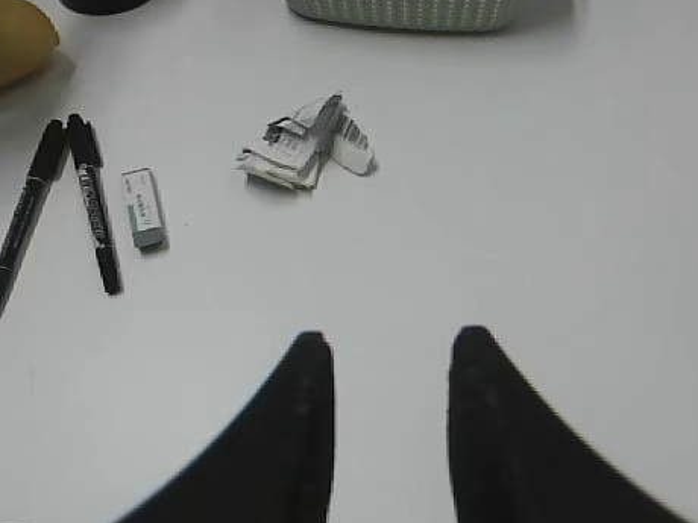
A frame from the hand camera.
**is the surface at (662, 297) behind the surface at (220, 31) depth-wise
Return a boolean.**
False

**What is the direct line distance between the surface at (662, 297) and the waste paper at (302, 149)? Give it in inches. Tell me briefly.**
It's about 8 in.

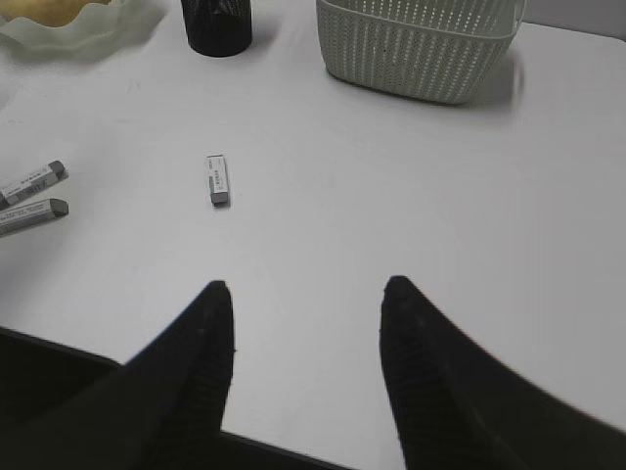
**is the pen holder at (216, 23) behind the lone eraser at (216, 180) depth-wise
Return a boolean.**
True

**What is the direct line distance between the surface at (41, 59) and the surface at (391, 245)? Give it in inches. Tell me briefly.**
It's about 17 in.

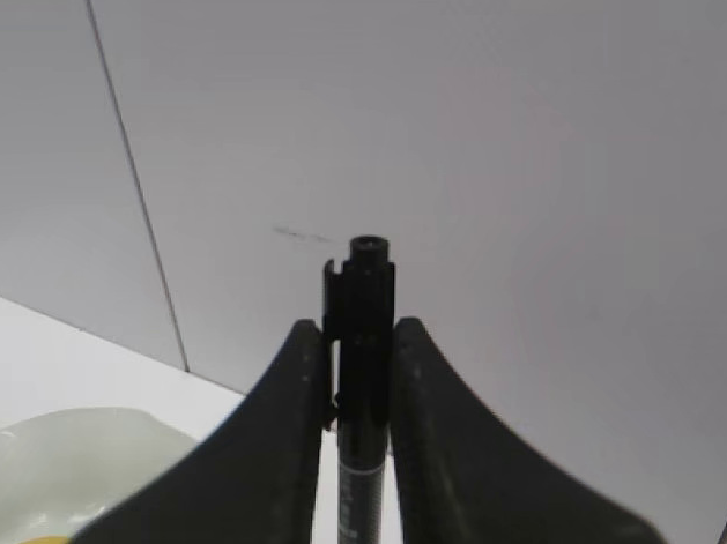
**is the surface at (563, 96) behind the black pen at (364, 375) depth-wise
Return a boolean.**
True

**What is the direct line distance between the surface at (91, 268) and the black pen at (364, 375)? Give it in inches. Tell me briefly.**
It's about 17 in.

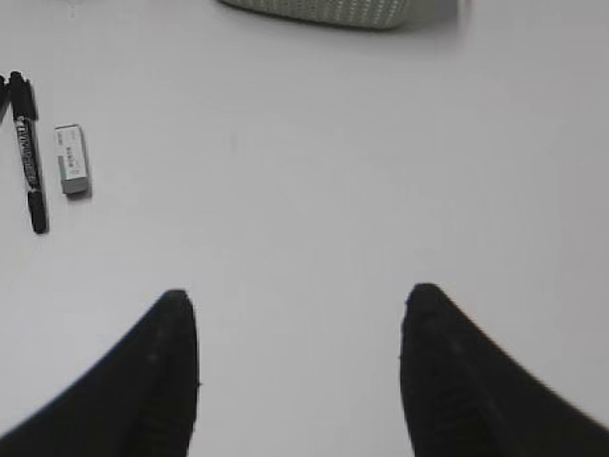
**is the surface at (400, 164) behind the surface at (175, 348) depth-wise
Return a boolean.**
True

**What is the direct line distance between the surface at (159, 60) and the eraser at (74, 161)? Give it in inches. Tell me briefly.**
It's about 5 in.

